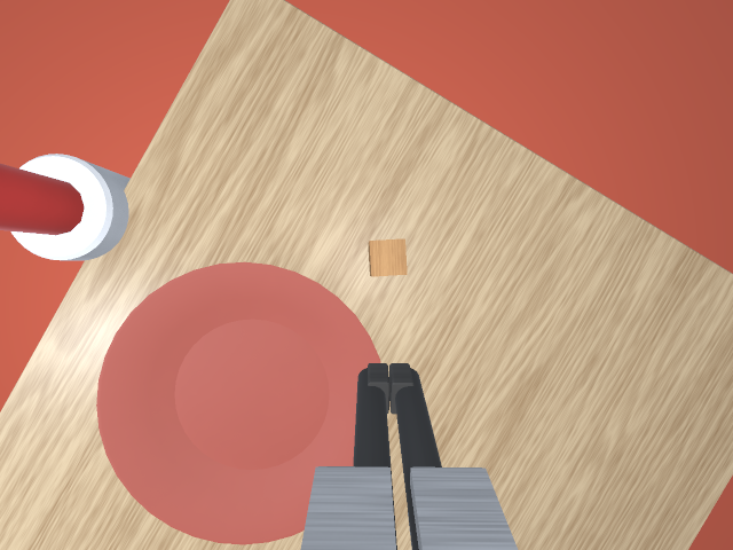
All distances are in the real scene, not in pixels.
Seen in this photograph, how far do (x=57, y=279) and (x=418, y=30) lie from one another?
1.608 m

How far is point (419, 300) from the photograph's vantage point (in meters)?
0.274

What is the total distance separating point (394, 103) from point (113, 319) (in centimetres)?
32.8

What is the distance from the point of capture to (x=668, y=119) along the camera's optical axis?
110.1 centimetres

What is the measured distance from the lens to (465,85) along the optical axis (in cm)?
107.2

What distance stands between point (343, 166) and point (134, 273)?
21.6 centimetres

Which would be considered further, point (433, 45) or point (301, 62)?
point (433, 45)

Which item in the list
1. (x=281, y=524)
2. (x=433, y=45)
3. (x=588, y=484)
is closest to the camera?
(x=281, y=524)

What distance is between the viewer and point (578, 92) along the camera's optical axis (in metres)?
1.087

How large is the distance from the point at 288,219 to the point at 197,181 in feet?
0.292

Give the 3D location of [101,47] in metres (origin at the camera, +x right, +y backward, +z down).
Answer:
(-0.949, -1.025, -0.813)

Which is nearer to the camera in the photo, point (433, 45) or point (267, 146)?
point (267, 146)

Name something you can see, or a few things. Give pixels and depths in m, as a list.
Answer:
- plate [231, 399]: 0.267 m
- cube [387, 257]: 0.241 m

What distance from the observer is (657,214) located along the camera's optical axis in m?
1.112

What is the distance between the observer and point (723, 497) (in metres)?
1.159

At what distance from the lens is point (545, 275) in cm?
27.7

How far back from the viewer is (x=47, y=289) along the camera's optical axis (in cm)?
104.6

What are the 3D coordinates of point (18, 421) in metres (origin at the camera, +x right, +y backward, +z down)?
(-0.321, -0.265, 0.135)
